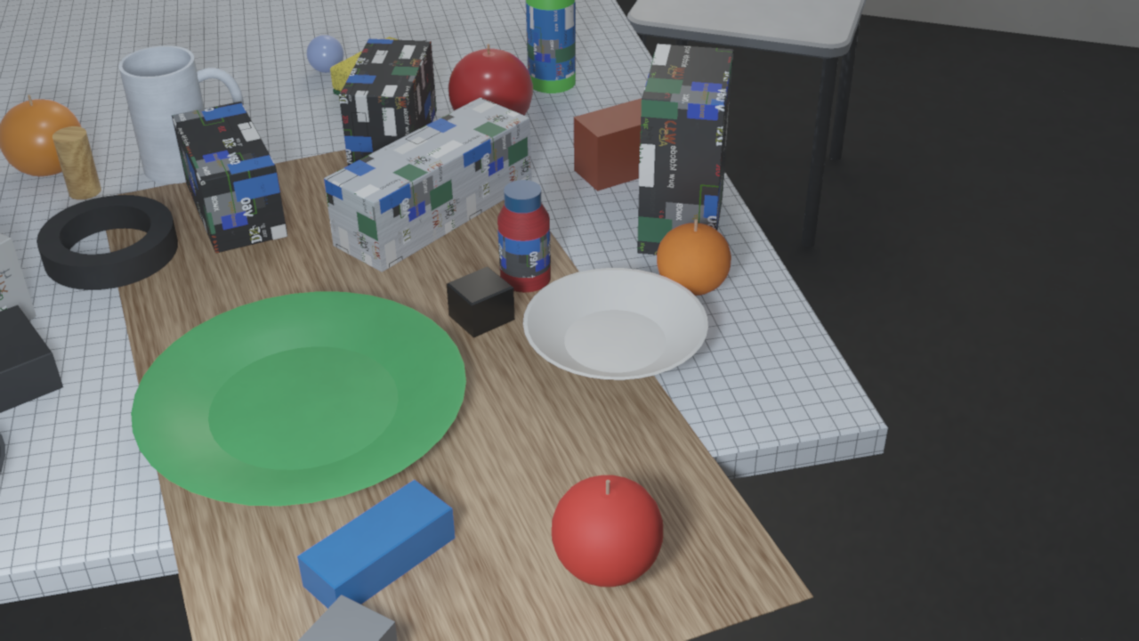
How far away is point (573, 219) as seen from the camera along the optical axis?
115.8 centimetres

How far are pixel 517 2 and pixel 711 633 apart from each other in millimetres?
956

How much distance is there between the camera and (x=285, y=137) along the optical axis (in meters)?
1.282

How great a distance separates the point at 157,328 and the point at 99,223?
16.8 cm

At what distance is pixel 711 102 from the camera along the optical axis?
1016 mm

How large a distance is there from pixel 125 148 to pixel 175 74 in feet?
0.496

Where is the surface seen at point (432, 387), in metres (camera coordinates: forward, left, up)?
(0.951, 0.102, -0.050)

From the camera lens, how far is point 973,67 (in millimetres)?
3375

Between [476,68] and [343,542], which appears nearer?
[343,542]

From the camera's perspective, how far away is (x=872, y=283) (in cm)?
260.3

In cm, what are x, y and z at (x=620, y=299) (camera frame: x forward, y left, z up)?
(104.4, -4.2, 1.7)

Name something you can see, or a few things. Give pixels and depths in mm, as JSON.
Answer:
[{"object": "box", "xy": [387, 95], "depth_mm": 1181}]

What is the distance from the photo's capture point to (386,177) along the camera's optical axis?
3.549ft

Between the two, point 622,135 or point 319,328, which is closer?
point 319,328

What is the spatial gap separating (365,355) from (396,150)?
8.38 inches

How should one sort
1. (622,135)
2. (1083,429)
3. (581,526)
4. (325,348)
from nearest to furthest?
1. (581,526)
2. (325,348)
3. (622,135)
4. (1083,429)

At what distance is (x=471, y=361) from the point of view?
39.21 inches

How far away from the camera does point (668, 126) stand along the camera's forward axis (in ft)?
3.391
